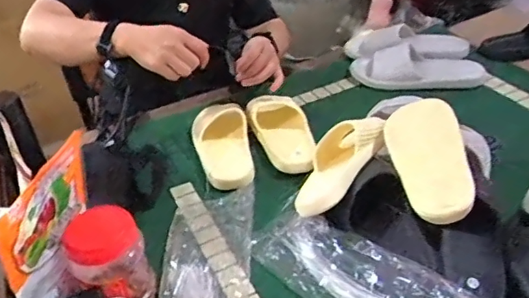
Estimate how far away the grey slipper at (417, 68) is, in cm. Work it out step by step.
Opposite edges: (349, 68), (484, 68)
True size across the line of sight ≈ 28.9 cm
Apparent size = 484 − 349 = 135 px
Focal length ≈ 530 px
Depth = focal length × true size / apparent size = 530 × 28.9 / 135 = 113.5 cm
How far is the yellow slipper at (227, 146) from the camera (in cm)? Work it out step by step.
Opposite edges: (216, 104), (229, 190)
True size across the line of sight ≈ 15.8 cm
Apparent size = √((229 − 216)² + (190 − 104)²) = 87 px
Depth = focal length × true size / apparent size = 530 × 15.8 / 87 = 96.3 cm
